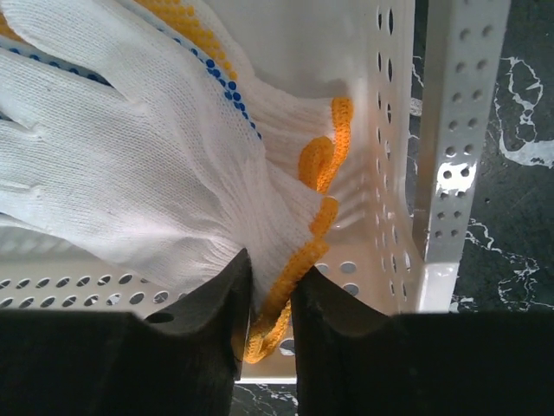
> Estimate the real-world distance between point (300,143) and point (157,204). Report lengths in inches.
2.7 in.
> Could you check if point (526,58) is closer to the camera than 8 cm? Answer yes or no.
No.
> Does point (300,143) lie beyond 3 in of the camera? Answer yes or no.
Yes.
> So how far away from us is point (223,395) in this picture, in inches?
2.5 in.
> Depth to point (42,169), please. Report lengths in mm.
147 mm.
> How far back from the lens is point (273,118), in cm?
15.3 cm.
